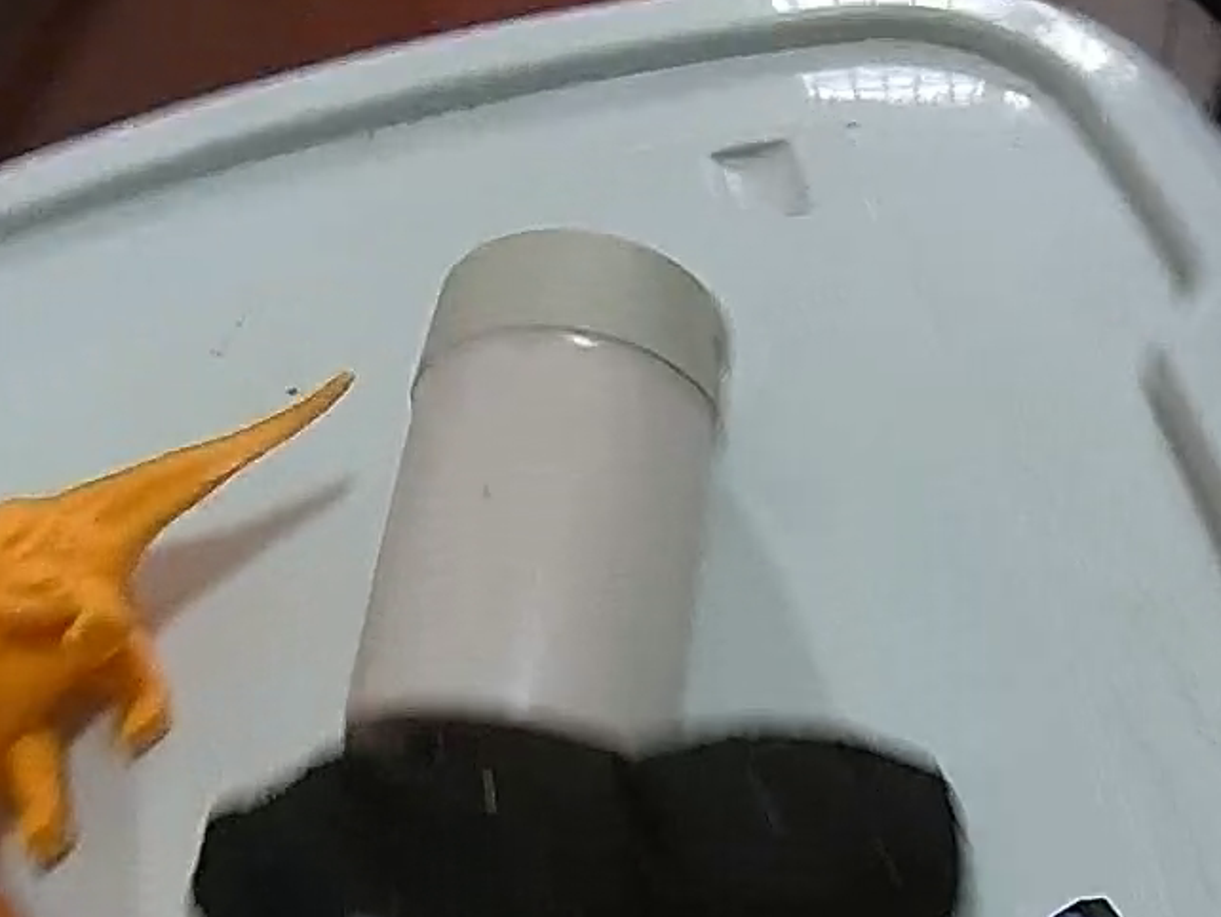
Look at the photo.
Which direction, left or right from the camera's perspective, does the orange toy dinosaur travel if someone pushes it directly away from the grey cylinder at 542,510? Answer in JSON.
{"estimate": "left"}
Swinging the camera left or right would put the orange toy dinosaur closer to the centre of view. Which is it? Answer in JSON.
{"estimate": "left"}
